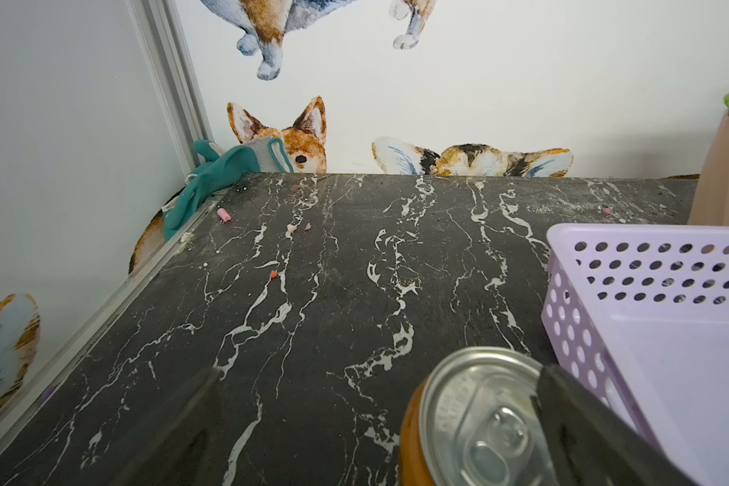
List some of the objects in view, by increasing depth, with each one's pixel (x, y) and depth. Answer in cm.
1. teal glove: [227, 168]; 45.7 cm
2. teal glove: [271, 155]; 49.4 cm

